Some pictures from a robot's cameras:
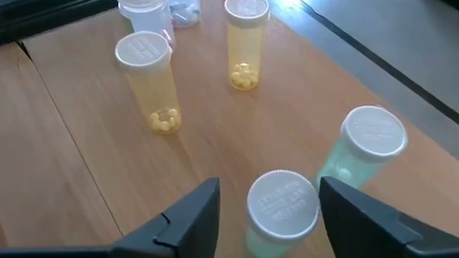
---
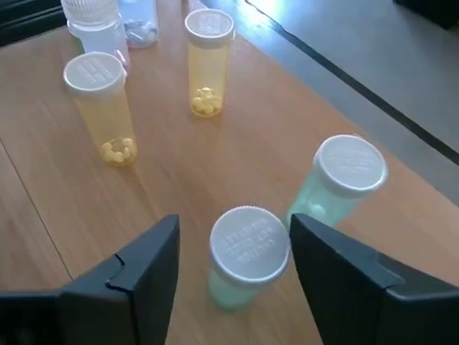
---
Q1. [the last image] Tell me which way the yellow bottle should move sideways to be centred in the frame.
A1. right

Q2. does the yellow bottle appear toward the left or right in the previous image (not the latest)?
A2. left

